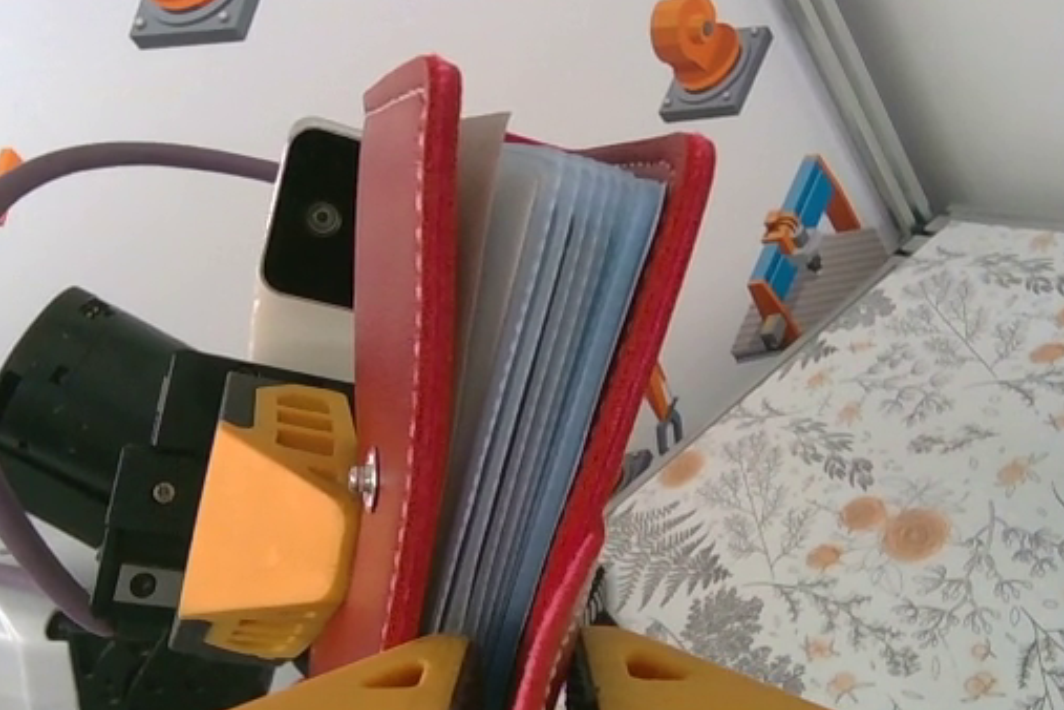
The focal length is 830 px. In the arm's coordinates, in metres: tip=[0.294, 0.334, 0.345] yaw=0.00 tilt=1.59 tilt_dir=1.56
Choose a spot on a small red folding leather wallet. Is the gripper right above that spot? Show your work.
Small red folding leather wallet: pixel (412, 131)
Spot straight below the gripper: (523, 671)
Offset right in the image ≈ 0.022 m, after correcting for the viewing angle (in raw pixels, the point is left of the landing spot)
Offset up in the image ≈ 0.013 m
Image right, in the arm's axes = (cos(yaw), sin(yaw)) = (cos(0.00), sin(0.00)) = (1.000, 0.000)
Image up, in the arm's axes = (-sin(yaw), cos(yaw)) = (0.000, 1.000)
Move = offset right × image right + offset up × image up = 0.022 × (1.000, 0.000) + 0.013 × (0.000, 1.000) = (0.022, 0.013) m
New position = tip + move = (0.294, 0.334) + (0.022, 0.013) = (0.316, 0.347) m
Distance to move = √(0.022² + 0.013²) = 0.026 m
Lined up (within 0.02 m)? 0.026 ≥ 0.02, so no
